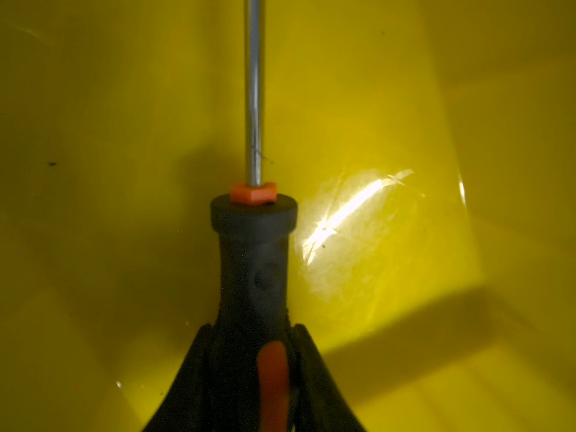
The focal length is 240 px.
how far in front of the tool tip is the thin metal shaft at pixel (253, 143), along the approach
0.6 centimetres
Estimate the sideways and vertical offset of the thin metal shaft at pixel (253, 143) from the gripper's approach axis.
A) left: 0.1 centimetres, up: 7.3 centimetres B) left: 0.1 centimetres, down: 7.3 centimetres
A
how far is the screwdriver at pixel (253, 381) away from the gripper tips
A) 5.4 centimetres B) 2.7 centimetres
B
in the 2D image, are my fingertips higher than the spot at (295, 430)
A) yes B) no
A
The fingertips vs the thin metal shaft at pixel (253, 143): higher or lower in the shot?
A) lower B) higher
A
